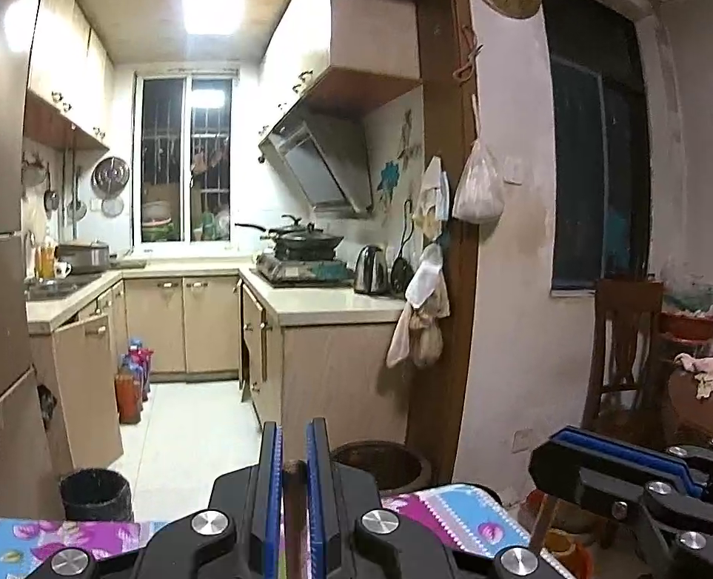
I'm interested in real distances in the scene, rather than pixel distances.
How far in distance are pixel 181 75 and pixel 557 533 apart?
3.604 metres

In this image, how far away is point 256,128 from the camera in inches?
127.01

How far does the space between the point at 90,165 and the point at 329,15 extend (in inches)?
89.38

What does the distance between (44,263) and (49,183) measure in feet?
2.011

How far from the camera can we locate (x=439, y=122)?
149.6cm

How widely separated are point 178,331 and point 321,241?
1287 mm

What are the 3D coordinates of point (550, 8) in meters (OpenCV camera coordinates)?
(0.859, -1.175, 1.532)

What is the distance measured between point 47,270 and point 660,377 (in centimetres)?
325.4

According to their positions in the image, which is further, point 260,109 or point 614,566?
point 260,109

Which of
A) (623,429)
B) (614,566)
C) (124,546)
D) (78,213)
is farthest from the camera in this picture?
(78,213)

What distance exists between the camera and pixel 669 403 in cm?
95.4

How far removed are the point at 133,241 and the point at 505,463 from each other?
111.91 inches

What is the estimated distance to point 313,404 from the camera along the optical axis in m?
1.639

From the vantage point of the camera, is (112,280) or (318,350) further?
(112,280)

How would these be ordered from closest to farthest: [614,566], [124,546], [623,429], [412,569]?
[412,569]
[124,546]
[614,566]
[623,429]

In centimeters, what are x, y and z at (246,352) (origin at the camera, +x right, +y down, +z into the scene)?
(-63.8, 36.8, 258.0)

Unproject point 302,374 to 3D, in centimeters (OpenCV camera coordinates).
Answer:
(-18.9, 30.1, 159.4)

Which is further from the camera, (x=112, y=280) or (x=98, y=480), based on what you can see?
(x=112, y=280)

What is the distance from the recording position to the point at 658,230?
1906 millimetres

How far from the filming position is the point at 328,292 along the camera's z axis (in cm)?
197.6

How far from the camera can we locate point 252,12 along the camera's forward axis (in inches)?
88.41

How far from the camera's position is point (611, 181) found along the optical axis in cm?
177.3

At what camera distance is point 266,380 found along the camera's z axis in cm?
193.4
